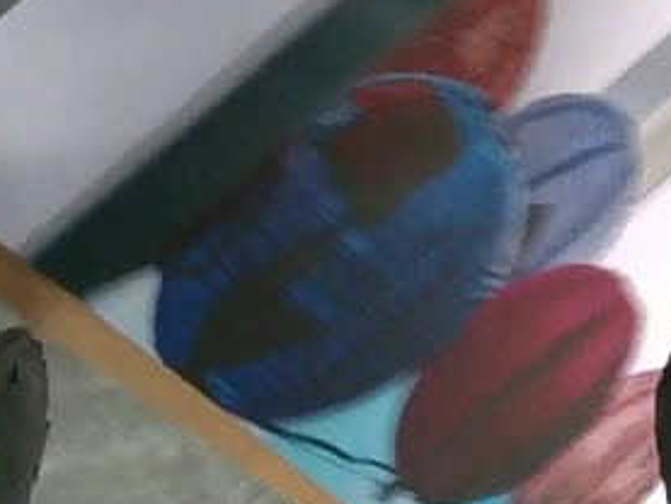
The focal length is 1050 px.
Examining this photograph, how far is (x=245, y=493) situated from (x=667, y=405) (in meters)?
0.106

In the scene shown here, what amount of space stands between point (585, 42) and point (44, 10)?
0.092 metres

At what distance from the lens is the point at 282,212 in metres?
0.174

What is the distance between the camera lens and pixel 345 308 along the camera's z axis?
191 mm

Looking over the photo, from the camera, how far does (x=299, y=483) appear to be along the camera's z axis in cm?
21.3

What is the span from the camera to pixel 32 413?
0.146m

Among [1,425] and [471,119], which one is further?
[471,119]

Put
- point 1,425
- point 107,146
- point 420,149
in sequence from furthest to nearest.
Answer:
point 420,149
point 107,146
point 1,425

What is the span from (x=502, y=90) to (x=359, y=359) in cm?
5.8

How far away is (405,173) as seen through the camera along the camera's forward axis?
0.590 ft

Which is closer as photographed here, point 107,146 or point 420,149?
point 107,146

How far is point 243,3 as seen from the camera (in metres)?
0.150

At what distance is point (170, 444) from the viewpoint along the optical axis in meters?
0.202

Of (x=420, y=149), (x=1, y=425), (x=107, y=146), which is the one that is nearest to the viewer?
(x=1, y=425)

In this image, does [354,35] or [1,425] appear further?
[354,35]

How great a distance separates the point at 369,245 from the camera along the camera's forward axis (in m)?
0.186

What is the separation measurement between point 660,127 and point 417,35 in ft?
0.206

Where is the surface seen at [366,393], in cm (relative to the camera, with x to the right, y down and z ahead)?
(0.6, 2.8, 20.6)

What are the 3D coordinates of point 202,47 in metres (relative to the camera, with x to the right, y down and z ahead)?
(-0.019, -0.029, 0.151)

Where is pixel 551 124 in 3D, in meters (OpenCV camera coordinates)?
(0.039, -0.023, 0.188)

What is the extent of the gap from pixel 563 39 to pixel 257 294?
0.069m

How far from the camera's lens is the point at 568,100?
0.613 feet

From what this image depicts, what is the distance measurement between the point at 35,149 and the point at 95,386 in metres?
0.053
